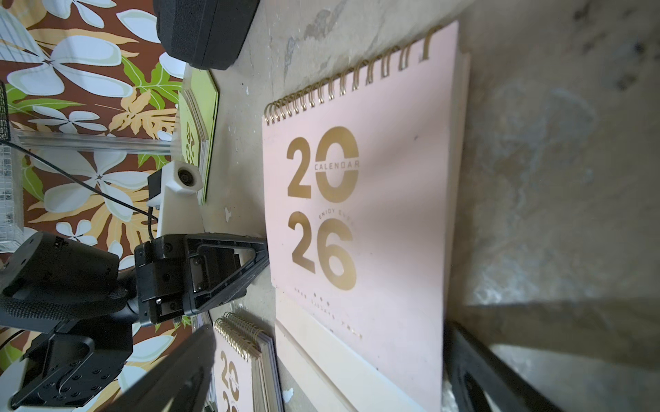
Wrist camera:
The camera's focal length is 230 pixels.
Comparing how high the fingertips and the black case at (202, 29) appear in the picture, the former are lower.
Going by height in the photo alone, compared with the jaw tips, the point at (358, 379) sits lower.
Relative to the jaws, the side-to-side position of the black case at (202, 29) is 11.3 cm to the left.
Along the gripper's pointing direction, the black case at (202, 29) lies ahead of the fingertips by 18.4 cm.
